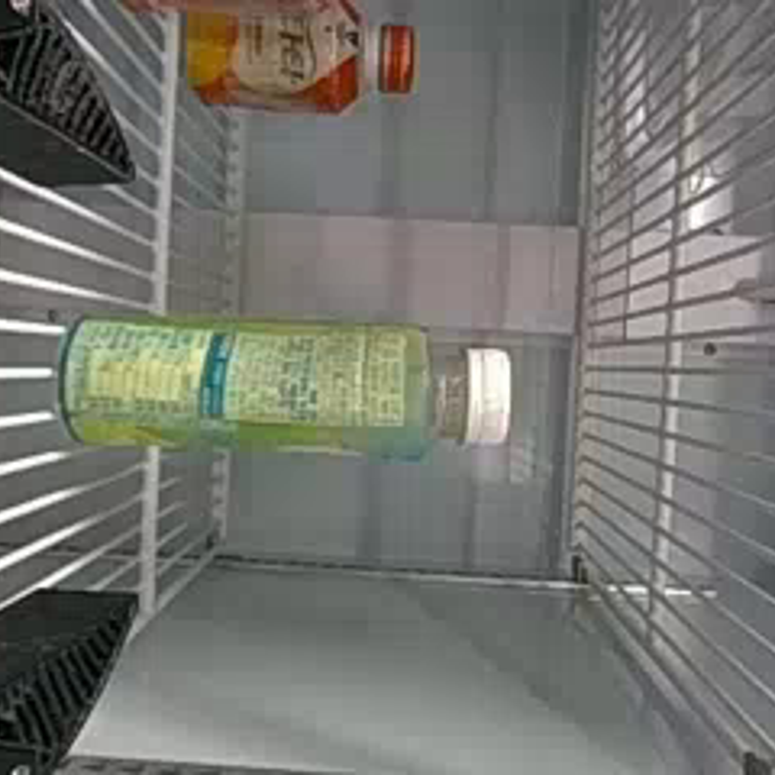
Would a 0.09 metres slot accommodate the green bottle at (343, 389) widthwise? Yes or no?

yes

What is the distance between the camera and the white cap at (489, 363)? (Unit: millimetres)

284 millimetres

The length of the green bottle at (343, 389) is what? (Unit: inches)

7 inches

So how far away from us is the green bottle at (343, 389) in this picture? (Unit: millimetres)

271 millimetres

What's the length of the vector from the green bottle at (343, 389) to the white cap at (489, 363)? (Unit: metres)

0.06 metres

